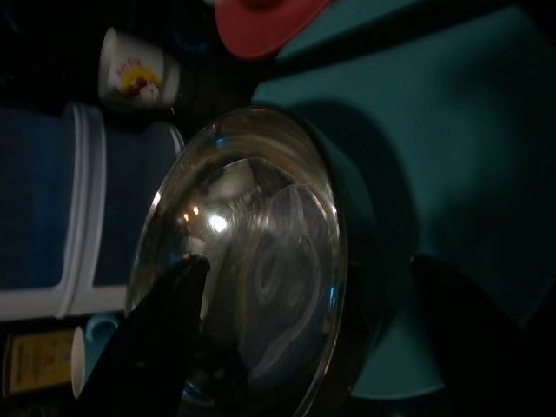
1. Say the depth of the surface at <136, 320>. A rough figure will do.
0.08 meters
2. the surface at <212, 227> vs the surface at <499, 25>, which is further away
The surface at <212, 227>
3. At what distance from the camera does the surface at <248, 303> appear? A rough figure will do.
0.21 meters
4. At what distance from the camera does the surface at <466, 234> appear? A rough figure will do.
0.15 meters
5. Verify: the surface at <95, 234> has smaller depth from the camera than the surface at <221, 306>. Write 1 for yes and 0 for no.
0
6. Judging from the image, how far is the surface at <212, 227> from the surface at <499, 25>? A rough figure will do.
0.18 meters
